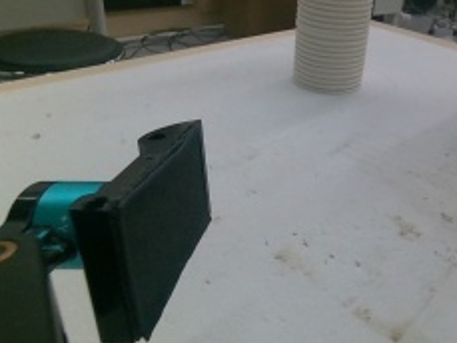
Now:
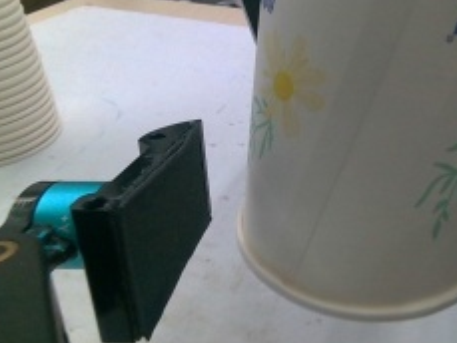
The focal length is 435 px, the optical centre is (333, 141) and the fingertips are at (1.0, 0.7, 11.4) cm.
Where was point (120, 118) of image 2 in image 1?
[397, 89]
